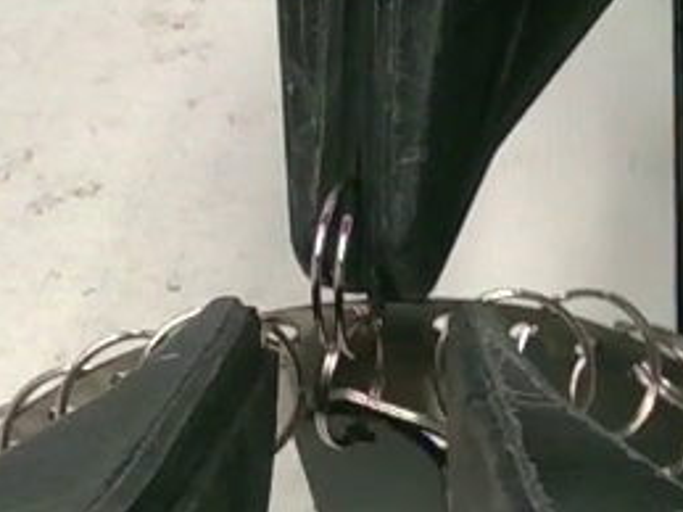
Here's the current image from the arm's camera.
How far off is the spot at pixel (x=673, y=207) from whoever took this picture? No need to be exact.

16 in.

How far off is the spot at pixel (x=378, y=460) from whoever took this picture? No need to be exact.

6 in.

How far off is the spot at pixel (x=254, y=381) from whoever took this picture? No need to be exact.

5 in.

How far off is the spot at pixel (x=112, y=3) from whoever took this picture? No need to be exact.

21 in.

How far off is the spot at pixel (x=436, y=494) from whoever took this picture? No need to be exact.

6 in.

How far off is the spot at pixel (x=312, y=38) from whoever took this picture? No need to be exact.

6 in.

